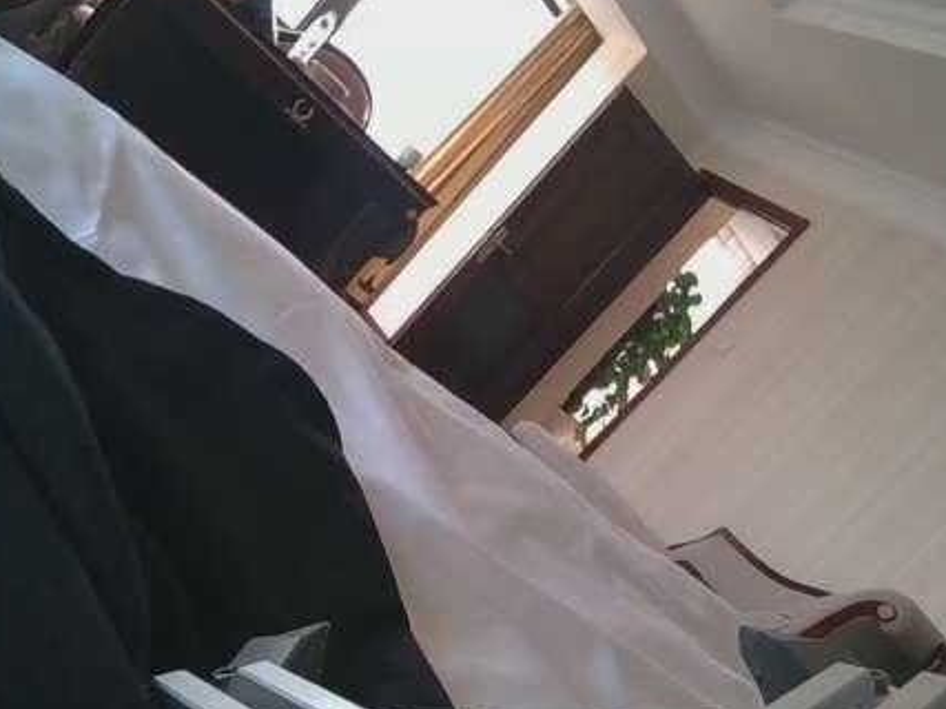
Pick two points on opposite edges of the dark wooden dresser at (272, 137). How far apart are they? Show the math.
Physical size ≈ 131.0 cm
Opposite edges: (105, 4), (406, 245)
Size in the image = sqrt((406 - 105)^2 + (245 - 4)^2) = 386 px
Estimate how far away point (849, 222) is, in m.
4.353
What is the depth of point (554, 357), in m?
5.326
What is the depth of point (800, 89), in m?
4.247
